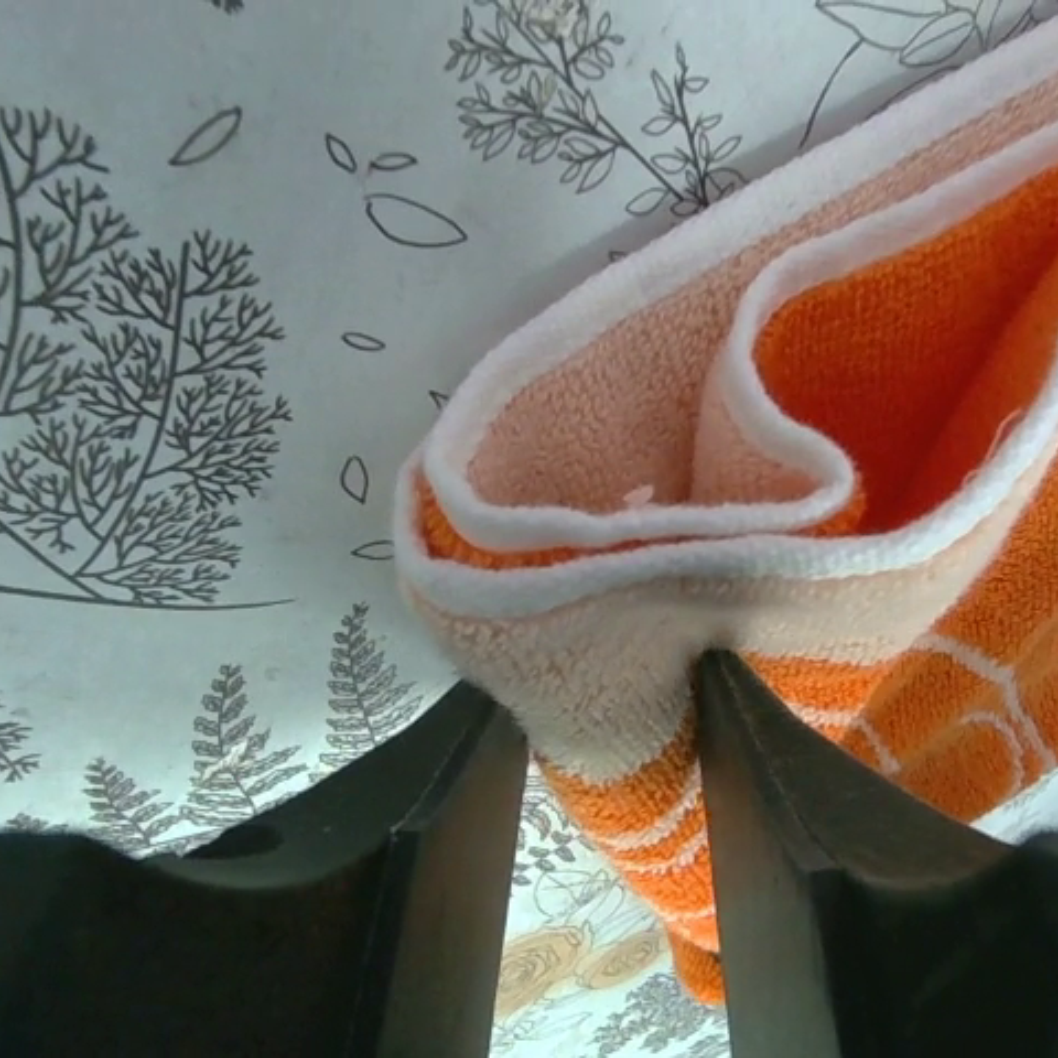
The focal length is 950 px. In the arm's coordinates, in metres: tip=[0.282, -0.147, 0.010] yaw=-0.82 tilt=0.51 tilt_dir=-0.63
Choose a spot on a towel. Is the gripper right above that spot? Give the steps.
Towel: at (951, 439)
Spot straight below the gripper: (612, 663)
Offset right in the picture ≈ 0.055 m
Offset up in the picture ≈ 0.028 m
Picture right, in the arm's axes = (cos(yaw), sin(yaw)) = (cos(-0.82), sin(-0.82)) = (0.682, -0.731)
Picture up, in the arm's axes = (-sin(yaw), cos(yaw)) = (0.731, 0.682)
Move = offset right × picture right + offset up × picture up = 0.055 × (0.682, -0.731) + 0.028 × (0.731, 0.682) = (0.058, -0.021) m
Goal = tip + move = (0.282, -0.147) + (0.058, -0.021) = (0.340, -0.168) m
Length of the move = √(0.058² + (-0.021)²) = 0.062 m
Lined up (within 0.02 m)? 0.062 ≥ 0.02, so no
